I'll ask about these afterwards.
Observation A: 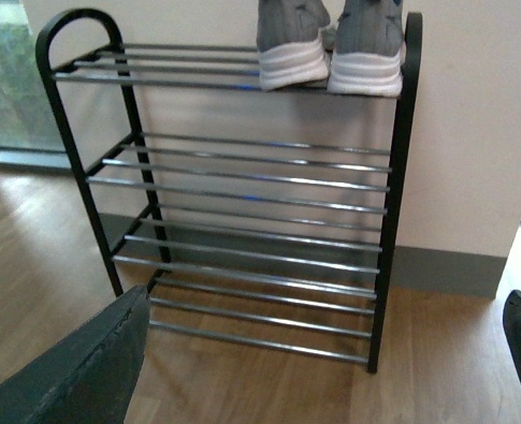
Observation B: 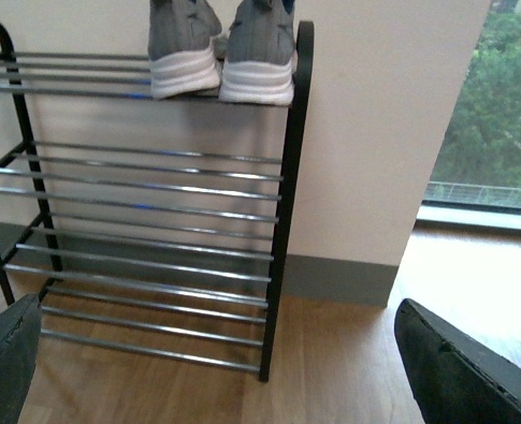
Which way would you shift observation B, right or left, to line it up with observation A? right
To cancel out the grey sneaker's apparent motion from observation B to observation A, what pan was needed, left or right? right
